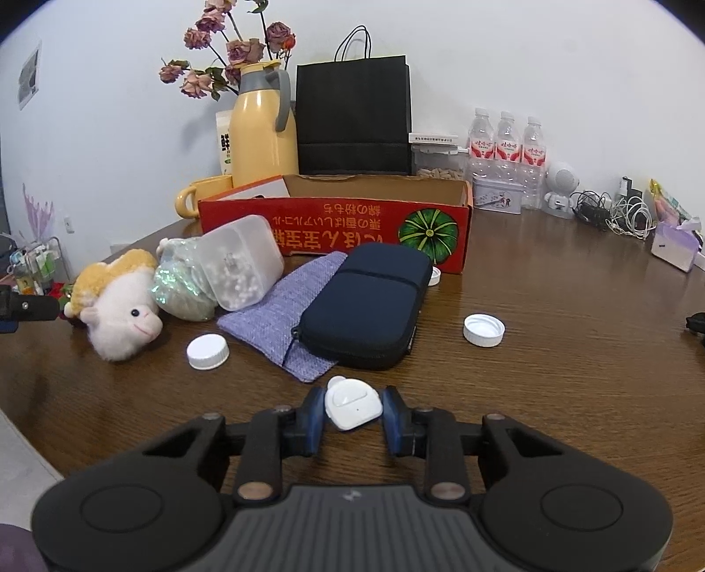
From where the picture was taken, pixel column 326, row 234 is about 0.341 meters away.
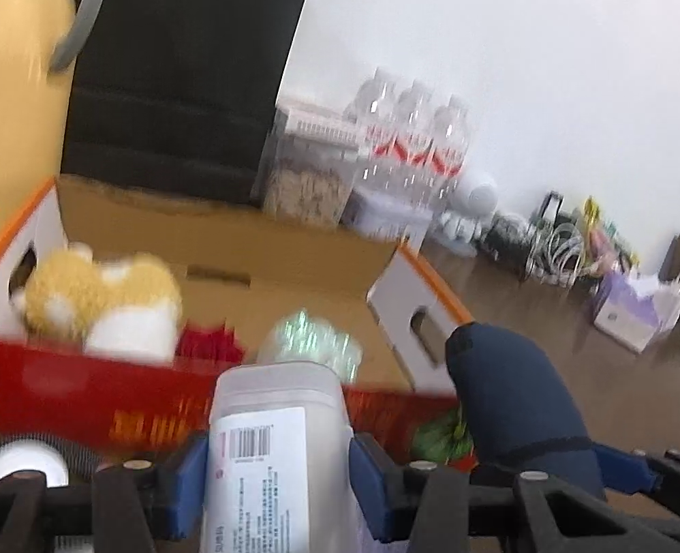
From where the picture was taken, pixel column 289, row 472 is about 0.127 meters away.
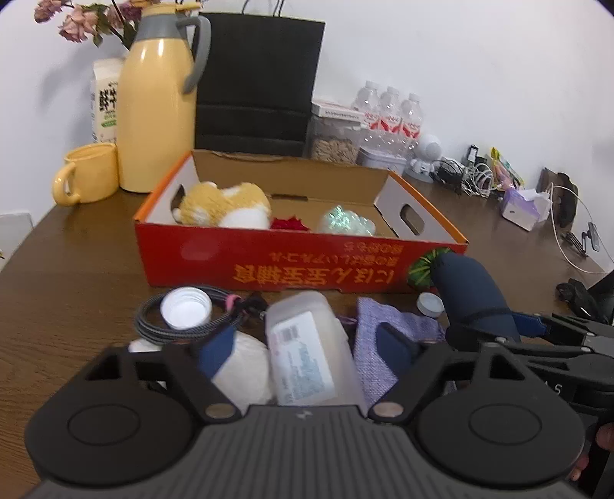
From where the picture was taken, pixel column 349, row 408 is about 0.061 meters away.
